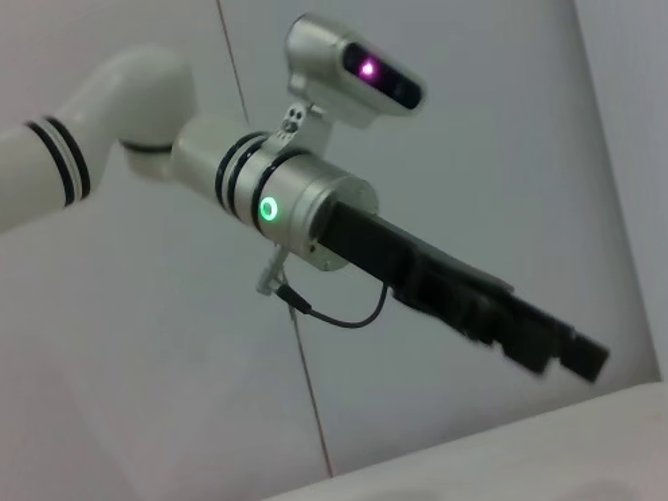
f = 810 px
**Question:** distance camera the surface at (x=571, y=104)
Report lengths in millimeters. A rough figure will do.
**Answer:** approx. 874mm

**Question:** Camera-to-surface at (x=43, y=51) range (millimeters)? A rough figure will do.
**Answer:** approx. 782mm

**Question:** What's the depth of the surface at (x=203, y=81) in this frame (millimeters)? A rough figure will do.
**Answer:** approx. 808mm

